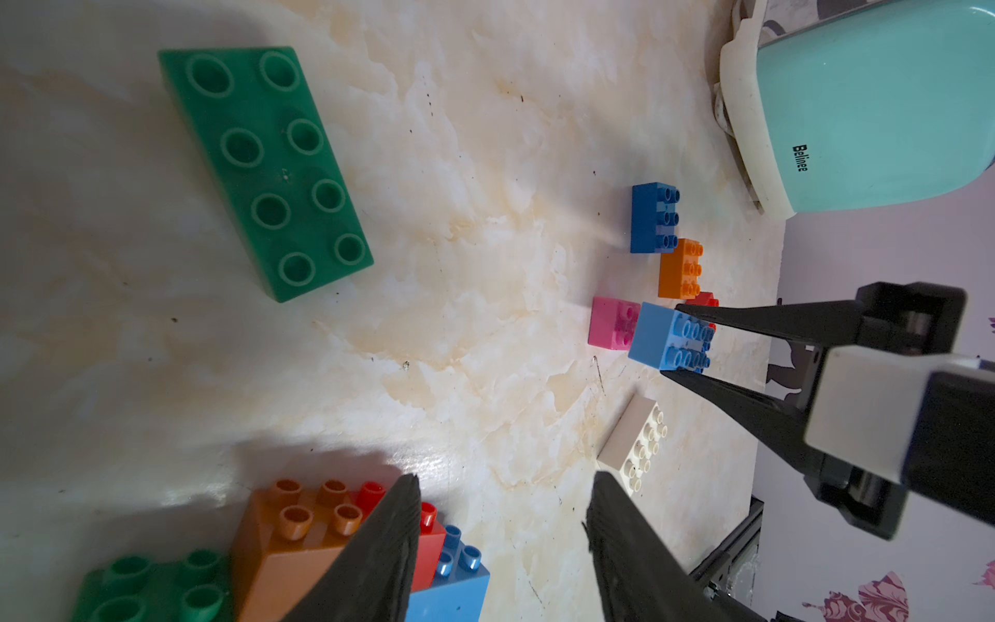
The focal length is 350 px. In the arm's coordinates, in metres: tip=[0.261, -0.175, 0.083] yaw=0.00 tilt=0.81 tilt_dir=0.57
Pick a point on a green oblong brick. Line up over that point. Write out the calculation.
Green oblong brick: at (263, 172)
Where the gripper would land: (391, 418)
Gap right in the image ≈ -0.044 m
Gap up in the image ≈ 0.083 m
Image right, in the arm's axes = (cos(yaw), sin(yaw)) = (cos(0.00), sin(0.00)) = (1.000, 0.000)
Image up, in the arm's axes = (-sin(yaw), cos(yaw)) = (0.000, 1.000)
Move = gap right * image right + gap up * image up = -0.044 * (1.000, 0.000) + 0.083 * (0.000, 1.000) = (-0.044, 0.083) m
Goal = tip + move = (0.261, -0.175) + (-0.044, 0.083) = (0.217, -0.092) m
Length of the move = sqrt((-0.044)^2 + 0.083^2) = 0.094 m
Already lined up (within 0.02 m)? 0.094 >= 0.02, so no
